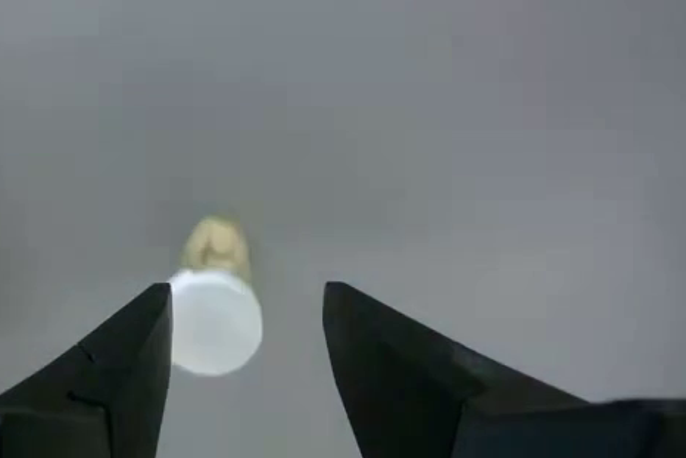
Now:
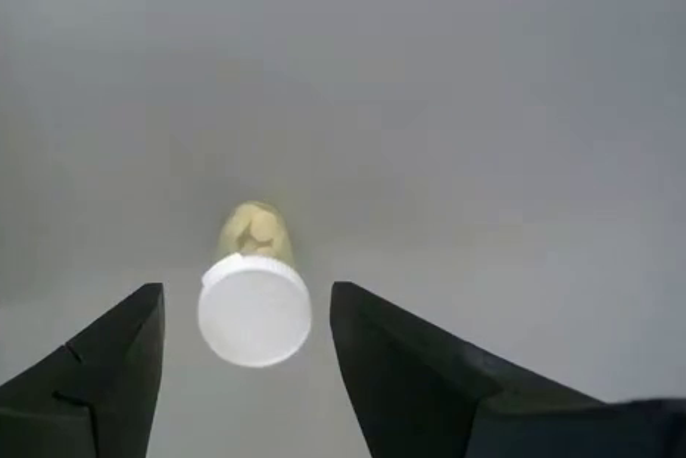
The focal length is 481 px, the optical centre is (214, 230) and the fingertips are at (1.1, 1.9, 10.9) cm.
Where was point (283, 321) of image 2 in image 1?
[237, 332]
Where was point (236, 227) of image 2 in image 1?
[197, 241]
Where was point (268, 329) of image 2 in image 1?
[224, 340]
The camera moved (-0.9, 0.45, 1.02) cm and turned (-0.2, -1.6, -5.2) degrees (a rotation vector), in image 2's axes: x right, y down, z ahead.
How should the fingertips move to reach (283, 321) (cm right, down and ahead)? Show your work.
Match in image 1: (237, 332)
Lens distortion: small
Without the rotation = (237, 332) rotated by (0.2, 1.6, 5.2) degrees = (241, 333)
Shift in x = 241 − 283 = -42 px
Pixels from centre = 241 − 214 = 27 px
Depth = (focal length × move right − pixels from centre × move ahead) / shift = (481 × (-0.9) − 27 × 1.02) / (-42) = (-432.9 − 27.54) / (-42) = -460.44 / (-42) = 11.0 cm
Right of the camera = (x − centre x) × depth / focal length = (283 − 214) × 11.0 / 481 = 1.6 cm
Down from the camera = (y − centre y) × depth / focal length = (321 − 230) × 11.0 / 481 = 2.1 cm
Offset = (right, down, depth) − fingertips = (1.6, 2.1, 11.0) − (1.1, 1.9, 10.9) = (0.5, 0.2, 0.1) cm
Between the fingers? yes
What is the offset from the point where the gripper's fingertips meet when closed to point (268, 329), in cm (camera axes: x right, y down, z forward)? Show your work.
Match in image 1: (224, 340)
Lens distortion: small
Without the rotation = (224, 340) rotated by (0.2, 1.6, 5.2) degrees = (227, 339)
Shift in x = 227 − 268 = -41 px
Pixels from centre = 227 − 214 = 13 px
Depth = (focal length × move right − pixels from centre × move ahead) / shift = (481 × (-0.9) − 13 × 1.02) / (-41) = (-432.9 − 13.26) / (-41) = -446.16 / (-41) = 10.9 cm
Right of the camera = (x − centre x) × depth / focal length = (268 − 214) × 10.9 / 481 = 1.2 cm
Down from the camera = (y − centre y) × depth / focal length = (329 − 230) × 10.9 / 481 = 2.2 cm
Offset = (right, down, depth) − fingertips = (1.2, 2.2, 10.9) − (1.1, 1.9, 10.9) = (0.1, 0.3, 0.0) cm
Between the fingers? yes
